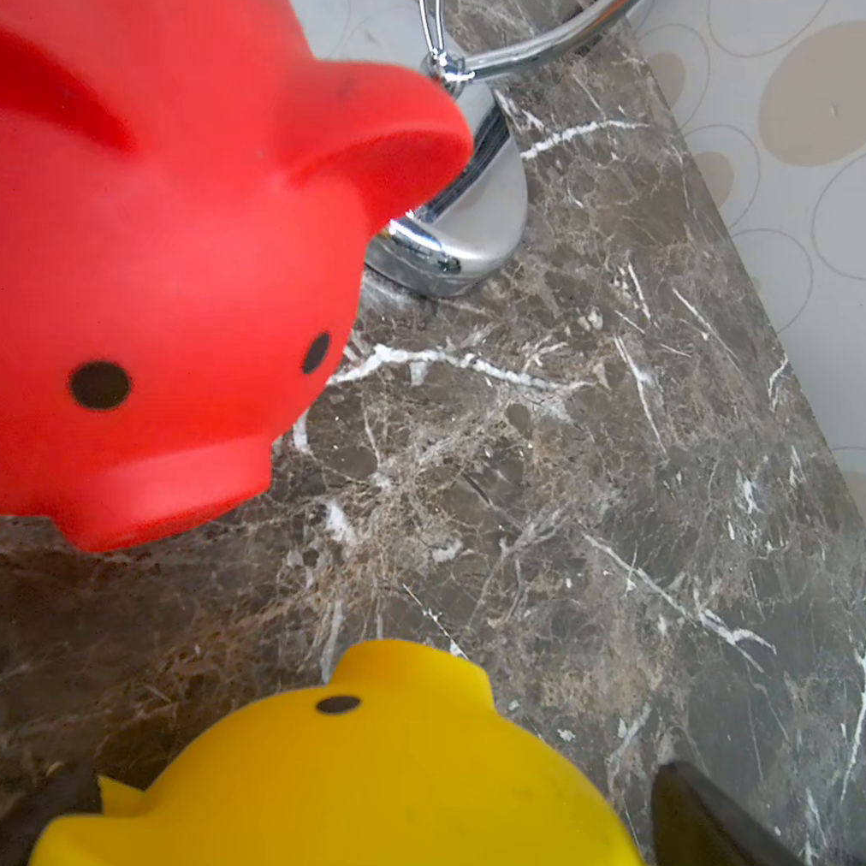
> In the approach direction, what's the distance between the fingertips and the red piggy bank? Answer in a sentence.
The red piggy bank is 0.7 cm ahead.
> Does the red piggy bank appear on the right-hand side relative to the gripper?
No.
